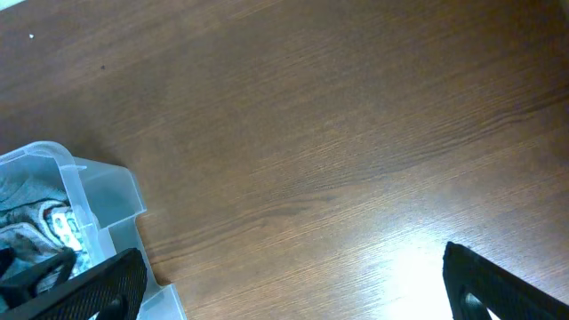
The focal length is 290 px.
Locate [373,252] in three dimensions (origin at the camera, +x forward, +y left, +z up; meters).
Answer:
(0.373, -0.119, -0.122)

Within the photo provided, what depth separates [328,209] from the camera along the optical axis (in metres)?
0.378

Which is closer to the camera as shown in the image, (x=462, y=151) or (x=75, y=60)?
(x=462, y=151)

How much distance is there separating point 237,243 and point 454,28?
0.408 metres

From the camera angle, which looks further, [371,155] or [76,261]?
[371,155]

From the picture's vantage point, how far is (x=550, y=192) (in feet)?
1.206

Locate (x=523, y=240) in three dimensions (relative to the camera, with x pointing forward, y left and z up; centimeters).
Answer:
(36.6, -30.9, -10.5)

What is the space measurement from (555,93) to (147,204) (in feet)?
1.831

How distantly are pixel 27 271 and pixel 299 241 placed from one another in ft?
0.898

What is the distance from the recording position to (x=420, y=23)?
1.265ft

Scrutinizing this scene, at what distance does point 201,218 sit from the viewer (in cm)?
38.5

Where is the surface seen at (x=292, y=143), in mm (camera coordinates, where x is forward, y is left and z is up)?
(385, -15, 20)

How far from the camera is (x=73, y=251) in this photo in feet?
0.941

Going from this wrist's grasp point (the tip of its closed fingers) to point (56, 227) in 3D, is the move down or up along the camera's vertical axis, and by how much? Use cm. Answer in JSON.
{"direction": "down", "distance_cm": 3.3}

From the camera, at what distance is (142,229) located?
15.24 inches

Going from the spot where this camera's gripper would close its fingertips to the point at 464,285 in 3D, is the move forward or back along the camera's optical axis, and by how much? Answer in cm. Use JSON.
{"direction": "back", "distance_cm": 1.9}

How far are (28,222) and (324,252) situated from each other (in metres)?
0.323

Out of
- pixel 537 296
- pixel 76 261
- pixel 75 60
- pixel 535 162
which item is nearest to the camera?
pixel 537 296

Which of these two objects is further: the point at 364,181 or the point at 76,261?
the point at 364,181

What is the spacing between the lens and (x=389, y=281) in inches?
14.60

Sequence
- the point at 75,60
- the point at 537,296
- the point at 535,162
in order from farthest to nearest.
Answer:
1. the point at 75,60
2. the point at 535,162
3. the point at 537,296

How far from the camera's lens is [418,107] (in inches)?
14.96

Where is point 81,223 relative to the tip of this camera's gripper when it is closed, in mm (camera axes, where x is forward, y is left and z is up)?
(158, 177, -22)

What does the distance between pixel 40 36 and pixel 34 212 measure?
278 mm

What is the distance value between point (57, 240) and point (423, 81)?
0.461 metres

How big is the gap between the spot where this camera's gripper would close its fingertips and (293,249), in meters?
0.296

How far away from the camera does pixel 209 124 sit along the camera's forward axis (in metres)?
0.391
